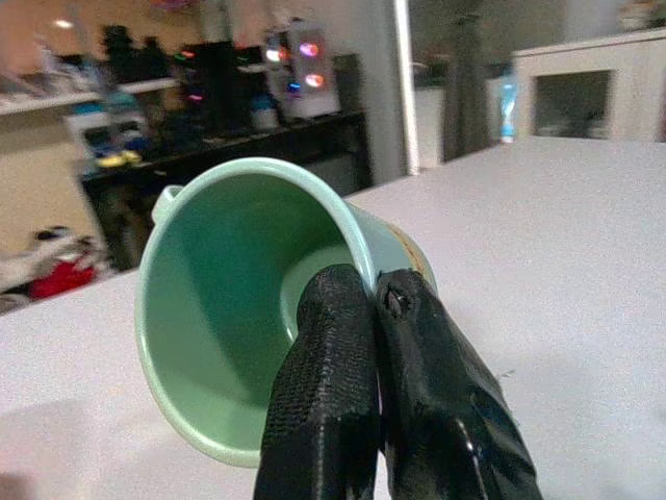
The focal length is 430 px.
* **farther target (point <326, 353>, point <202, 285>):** point <202, 285>
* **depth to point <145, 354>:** 12.0 cm
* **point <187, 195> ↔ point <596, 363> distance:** 30.5 cm
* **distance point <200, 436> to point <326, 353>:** 6.5 cm
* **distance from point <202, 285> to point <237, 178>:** 4.4 cm
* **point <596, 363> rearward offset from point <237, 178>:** 18.9 cm
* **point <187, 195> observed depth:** 11.6 cm
